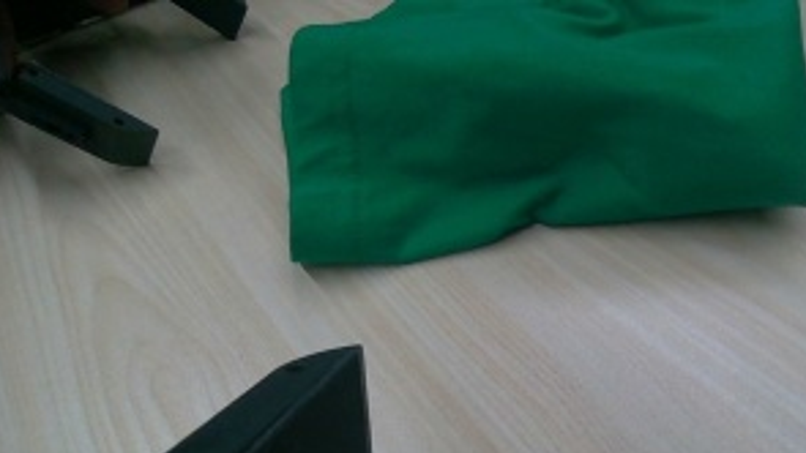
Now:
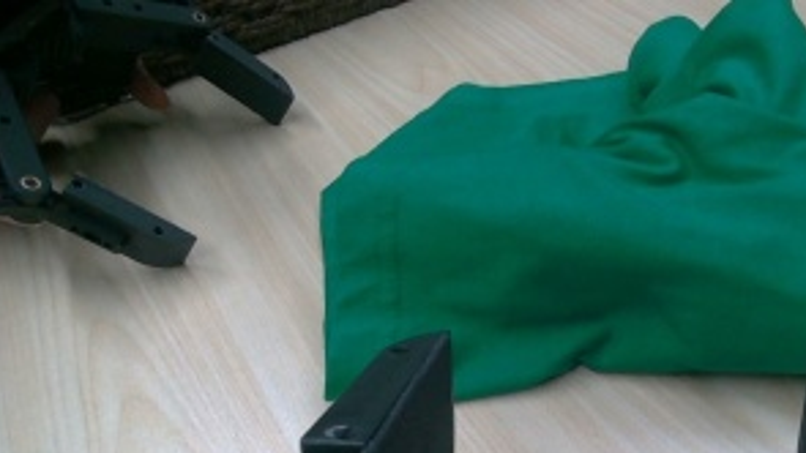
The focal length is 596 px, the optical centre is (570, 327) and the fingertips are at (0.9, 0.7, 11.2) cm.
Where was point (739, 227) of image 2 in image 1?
[673, 62]
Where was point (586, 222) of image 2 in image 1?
[528, 65]
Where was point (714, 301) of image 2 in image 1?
[655, 135]
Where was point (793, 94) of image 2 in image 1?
out of view
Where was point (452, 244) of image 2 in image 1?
[403, 99]
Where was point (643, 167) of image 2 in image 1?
[584, 20]
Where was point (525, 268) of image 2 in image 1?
[475, 118]
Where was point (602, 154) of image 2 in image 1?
[545, 9]
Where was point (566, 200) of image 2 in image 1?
[509, 46]
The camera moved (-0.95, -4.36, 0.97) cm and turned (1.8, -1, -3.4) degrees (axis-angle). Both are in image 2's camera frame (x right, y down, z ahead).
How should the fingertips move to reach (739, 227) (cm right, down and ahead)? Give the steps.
Same point in image 1: (673, 62)
Lens distortion: small
Corrected for the turn = (673, 62) rotated by (-1.8, 1, 3.4) degrees = (697, 90)
Disparity in y = 90 - 227 = -137 px
Pixels from centre = 90 - 327 = -237 px
Depth = (focal length * move down - pixels from centre * move ahead) / disparity = (596 * (-4.36) - (-237) * 0.97) / (-137) = (-2598.56 - (-229.89)) / (-137) = -2368.67 / (-137) = 17.3 cm
Right of the camera = (x - centre x) * depth / focal length = (739 - 570) * 17.3 / 596 = 4.9 cm
Down from the camera = (y - centre y) * depth / focal length = (227 - 327) * 17.3 / 596 = -2.9 cm
Offset = (right, down, depth) - fingertips = (4.9, -2.9, 17.3) - (0.9, 0.7, 11.2) = (4.0, -3.6, 6.1) cm
Between the fingers? no
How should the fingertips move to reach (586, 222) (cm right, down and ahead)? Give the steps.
Same point in image 1: (528, 65)
Lens distortion: small
Corrected for the turn = (528, 65) rotated by (-1.8, 1, 3.4) degrees = (554, 86)
Disparity in y = 86 - 222 = -136 px
Pixels from centre = 86 - 327 = -241 px
Depth = (focal length * move down - pixels from centre * move ahead) / disparity = (596 * (-4.36) - (-241) * 0.97) / (-136) = (-2598.56 - (-233.77)) / (-136) = -2364.79 / (-136) = 17.4 cm
Right of the camera = (x - centre x) * depth / focal length = (586 - 570) * 17.4 / 596 = 0.5 cm
Down from the camera = (y - centre y) * depth / focal length = (222 - 327) * 17.4 / 596 = -3.1 cm
Offset = (right, down, depth) - fingertips = (0.5, -3.1, 17.4) - (0.9, 0.7, 11.2) = (-0.4, -3.8, 6.2) cm
Between the fingers? no
